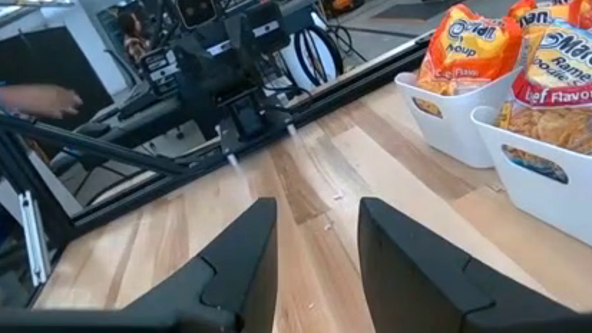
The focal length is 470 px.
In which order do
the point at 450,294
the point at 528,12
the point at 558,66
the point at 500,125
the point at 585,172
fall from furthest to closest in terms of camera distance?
the point at 528,12 → the point at 500,125 → the point at 558,66 → the point at 585,172 → the point at 450,294

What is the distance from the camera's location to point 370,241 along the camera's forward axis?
94 mm

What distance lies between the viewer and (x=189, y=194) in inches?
26.01

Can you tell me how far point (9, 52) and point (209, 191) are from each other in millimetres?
3636

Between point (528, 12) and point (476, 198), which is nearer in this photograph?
point (476, 198)

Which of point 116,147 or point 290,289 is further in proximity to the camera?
point 116,147

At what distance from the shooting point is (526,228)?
341mm

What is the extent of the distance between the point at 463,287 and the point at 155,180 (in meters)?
0.70

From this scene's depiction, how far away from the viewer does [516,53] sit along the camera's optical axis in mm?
435

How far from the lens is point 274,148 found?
0.68 m

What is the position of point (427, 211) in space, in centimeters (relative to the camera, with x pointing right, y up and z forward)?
(11.2, -3.8, 40.5)

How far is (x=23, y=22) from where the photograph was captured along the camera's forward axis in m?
4.22

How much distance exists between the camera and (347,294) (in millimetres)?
359

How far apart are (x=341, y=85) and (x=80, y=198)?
47.0 cm

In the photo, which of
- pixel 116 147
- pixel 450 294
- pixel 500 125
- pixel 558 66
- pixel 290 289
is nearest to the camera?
pixel 450 294

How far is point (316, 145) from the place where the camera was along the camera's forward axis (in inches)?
24.60

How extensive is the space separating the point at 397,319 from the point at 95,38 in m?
5.02

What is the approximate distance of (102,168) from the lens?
0.82 m

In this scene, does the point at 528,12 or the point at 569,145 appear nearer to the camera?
the point at 569,145

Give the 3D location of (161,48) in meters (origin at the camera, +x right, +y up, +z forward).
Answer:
(-0.179, 0.157, 0.601)

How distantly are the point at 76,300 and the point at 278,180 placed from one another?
27.2 cm

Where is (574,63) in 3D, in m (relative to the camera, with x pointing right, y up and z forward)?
(0.177, 0.066, 0.298)

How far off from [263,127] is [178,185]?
0.16 m
